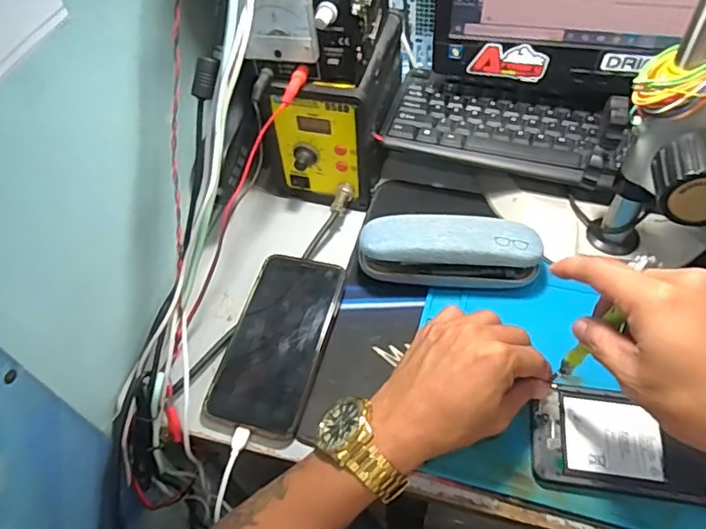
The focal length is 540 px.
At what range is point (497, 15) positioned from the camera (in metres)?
0.485

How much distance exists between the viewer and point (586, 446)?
393 millimetres

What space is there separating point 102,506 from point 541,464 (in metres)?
0.347

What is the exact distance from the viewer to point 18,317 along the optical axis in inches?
13.34

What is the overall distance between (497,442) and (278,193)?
340 mm

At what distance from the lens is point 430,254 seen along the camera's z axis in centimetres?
46.4

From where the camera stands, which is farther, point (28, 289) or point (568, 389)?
point (568, 389)

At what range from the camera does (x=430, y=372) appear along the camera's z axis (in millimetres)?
367

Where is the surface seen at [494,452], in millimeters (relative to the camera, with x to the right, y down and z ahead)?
(104, 139, 401)

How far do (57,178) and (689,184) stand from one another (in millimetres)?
402

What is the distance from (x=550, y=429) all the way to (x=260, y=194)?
0.362 metres

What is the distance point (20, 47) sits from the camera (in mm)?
308

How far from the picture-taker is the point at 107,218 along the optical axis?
1.315 feet

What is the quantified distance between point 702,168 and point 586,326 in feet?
0.399

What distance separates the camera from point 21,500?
1.190 feet

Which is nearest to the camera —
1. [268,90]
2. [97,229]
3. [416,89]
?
[97,229]

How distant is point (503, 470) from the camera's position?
39.4 cm

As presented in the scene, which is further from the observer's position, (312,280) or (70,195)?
(312,280)

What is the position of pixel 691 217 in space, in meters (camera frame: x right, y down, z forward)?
(0.220, -0.030, 0.352)

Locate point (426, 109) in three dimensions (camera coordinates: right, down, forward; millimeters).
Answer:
(75, -158, 555)

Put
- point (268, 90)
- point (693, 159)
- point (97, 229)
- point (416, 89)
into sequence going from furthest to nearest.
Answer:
1. point (416, 89)
2. point (268, 90)
3. point (97, 229)
4. point (693, 159)

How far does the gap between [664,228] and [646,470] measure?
22.2 centimetres
